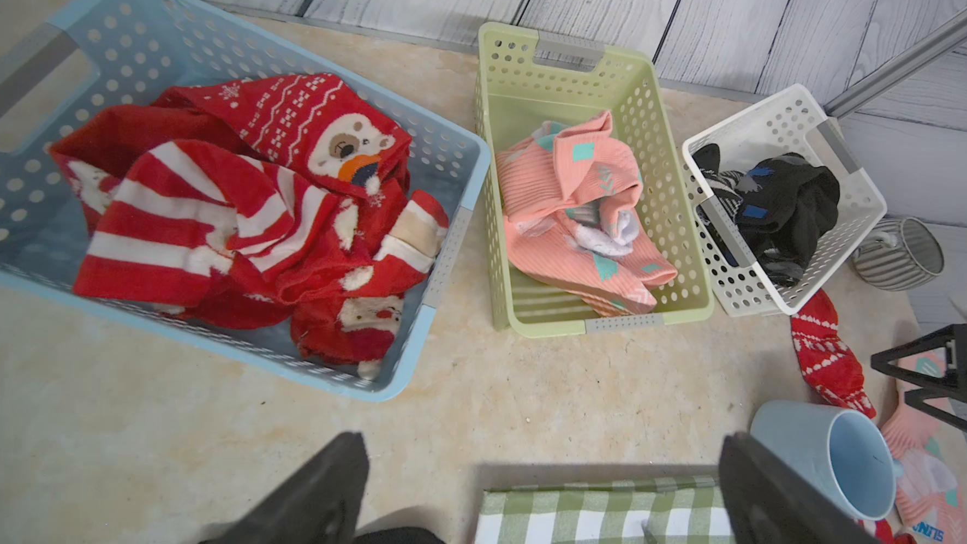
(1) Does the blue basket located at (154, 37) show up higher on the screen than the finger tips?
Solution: Yep.
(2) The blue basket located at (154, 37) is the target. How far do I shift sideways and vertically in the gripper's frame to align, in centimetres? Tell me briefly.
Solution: Shift 30.4 cm left and 8.8 cm up.
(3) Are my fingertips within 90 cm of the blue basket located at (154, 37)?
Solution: yep
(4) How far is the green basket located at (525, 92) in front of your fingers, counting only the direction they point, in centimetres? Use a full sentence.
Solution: Moving straight along its axis, the tool tip reaches the level of the green basket located at (525, 92) after 40.9 cm.
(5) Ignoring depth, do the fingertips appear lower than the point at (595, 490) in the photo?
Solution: Nope.
